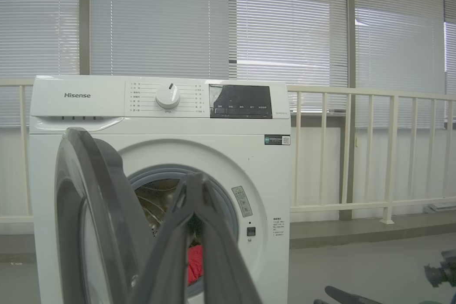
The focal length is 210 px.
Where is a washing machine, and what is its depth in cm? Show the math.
Position in the image: (161, 128)
Opposite edges: (30, 189), (289, 189)
Size in the image = 289 - 30 = 259 px
Physical size ≈ 57.3 cm
Distance = focal length × physical size / size in the image = 210 × 57.3 / 259 = 46.5 cm
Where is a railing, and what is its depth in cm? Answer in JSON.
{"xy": [388, 202], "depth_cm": 149.2}
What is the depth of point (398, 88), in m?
1.528
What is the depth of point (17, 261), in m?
1.171
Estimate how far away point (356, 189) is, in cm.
157.7
